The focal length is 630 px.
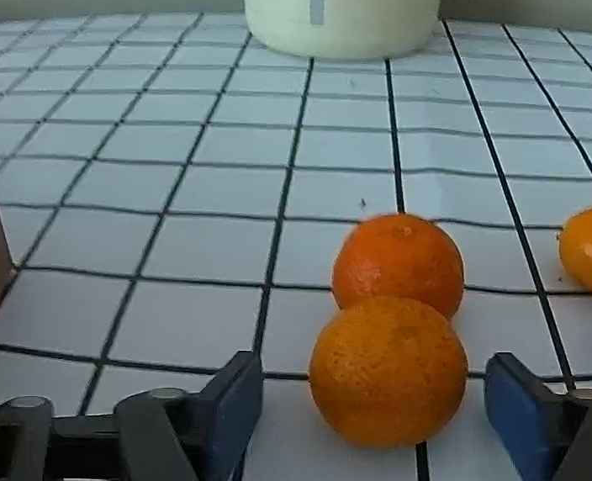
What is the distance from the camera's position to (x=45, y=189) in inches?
10.35

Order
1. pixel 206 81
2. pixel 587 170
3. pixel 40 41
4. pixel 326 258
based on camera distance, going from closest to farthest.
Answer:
pixel 326 258, pixel 587 170, pixel 206 81, pixel 40 41

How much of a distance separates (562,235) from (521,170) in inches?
3.00

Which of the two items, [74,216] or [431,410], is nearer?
[431,410]

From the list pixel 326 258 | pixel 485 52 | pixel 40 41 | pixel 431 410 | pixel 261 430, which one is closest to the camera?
pixel 431 410

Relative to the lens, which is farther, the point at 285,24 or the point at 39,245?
the point at 285,24

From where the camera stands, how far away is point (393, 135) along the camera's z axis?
29.8 centimetres

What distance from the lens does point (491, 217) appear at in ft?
0.796

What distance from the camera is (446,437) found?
159 mm

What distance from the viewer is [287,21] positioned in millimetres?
367

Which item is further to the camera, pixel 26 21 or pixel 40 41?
pixel 26 21

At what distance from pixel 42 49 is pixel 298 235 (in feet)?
0.958

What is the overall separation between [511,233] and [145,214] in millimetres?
144

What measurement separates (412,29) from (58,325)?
0.285m

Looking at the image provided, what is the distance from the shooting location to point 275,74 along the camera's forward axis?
1.186 ft

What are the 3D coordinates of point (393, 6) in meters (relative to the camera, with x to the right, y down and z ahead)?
(0.057, -0.142, 0.360)

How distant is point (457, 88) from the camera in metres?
0.347

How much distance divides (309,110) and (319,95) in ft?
0.068

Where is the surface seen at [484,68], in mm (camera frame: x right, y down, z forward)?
(118, -109, 373)

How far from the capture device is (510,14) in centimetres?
47.2

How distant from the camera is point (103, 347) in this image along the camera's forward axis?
0.188m

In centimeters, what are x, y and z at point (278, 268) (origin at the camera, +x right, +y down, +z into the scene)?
(-0.6, 1.0, 21.9)

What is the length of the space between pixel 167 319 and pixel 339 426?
0.074m
